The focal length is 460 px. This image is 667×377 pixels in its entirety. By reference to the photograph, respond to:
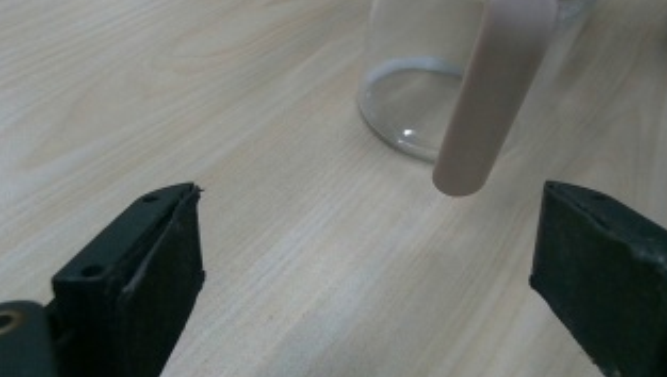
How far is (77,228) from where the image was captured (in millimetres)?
161

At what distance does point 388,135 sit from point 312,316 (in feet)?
0.279

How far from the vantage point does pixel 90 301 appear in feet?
0.208

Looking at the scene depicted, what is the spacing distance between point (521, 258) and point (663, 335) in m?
0.105

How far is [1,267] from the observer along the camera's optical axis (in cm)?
15.0

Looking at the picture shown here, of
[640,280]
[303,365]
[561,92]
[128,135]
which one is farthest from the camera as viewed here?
[561,92]

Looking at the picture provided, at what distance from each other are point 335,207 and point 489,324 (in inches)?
2.65

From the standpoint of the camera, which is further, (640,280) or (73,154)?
(73,154)

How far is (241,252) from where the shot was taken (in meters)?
0.162

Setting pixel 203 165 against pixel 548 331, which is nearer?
pixel 548 331

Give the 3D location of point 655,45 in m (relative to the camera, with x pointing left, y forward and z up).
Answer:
(-0.195, 0.275, 0.086)

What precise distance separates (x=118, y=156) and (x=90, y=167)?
11 millimetres

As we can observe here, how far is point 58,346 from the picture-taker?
62 millimetres

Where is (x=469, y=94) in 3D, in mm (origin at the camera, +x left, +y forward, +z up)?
(-38, 129, 26)

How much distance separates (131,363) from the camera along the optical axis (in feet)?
0.220

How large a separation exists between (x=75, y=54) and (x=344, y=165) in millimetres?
146

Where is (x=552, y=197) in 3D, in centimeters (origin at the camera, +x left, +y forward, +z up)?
(-4.4, 9.2, -0.2)

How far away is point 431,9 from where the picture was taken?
151 mm

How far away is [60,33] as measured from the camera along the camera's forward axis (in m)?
0.233

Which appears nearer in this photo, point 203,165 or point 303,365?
point 303,365

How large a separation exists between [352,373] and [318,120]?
0.363ft

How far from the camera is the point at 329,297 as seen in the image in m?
0.153

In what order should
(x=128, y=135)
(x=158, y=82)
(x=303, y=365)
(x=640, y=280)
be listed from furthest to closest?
(x=158, y=82) → (x=128, y=135) → (x=303, y=365) → (x=640, y=280)
